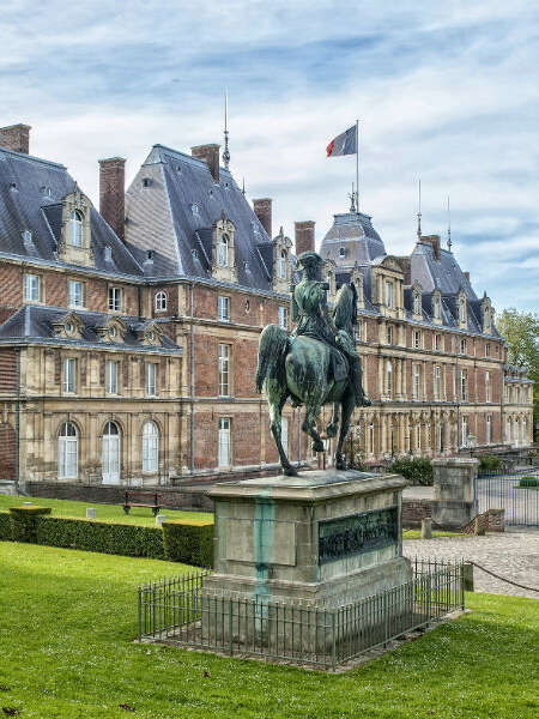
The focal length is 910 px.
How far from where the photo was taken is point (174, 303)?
44.6 m

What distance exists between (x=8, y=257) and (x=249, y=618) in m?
27.6

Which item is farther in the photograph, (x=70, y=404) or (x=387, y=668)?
(x=70, y=404)

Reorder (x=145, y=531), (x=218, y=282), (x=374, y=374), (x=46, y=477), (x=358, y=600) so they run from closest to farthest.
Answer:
(x=358, y=600)
(x=145, y=531)
(x=46, y=477)
(x=218, y=282)
(x=374, y=374)

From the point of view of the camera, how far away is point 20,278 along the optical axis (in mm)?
38250

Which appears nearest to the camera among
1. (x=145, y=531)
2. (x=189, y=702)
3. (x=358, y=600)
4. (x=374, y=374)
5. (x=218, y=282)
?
(x=189, y=702)

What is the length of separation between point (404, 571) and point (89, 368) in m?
24.8

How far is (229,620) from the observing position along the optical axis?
13.4 m

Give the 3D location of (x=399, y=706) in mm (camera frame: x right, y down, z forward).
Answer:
(1505, 4016, 10539)

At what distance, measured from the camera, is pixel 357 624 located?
527 inches

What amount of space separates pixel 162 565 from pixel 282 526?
322 inches

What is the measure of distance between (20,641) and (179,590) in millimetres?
3611

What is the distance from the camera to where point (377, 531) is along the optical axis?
1516 cm

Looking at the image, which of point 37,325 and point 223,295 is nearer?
point 37,325

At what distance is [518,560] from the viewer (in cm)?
2427

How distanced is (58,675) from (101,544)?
1127 cm

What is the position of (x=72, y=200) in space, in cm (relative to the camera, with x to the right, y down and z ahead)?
(-890, -717, 4112)

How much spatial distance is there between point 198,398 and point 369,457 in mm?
21347

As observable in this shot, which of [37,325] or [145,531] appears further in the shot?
[37,325]

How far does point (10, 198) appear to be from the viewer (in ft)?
132

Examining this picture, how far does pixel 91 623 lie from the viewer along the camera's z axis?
14.3 m

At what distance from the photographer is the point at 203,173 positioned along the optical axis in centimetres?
5166

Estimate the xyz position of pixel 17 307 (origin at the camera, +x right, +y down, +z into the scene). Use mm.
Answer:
(-10477, -2165, 37812)
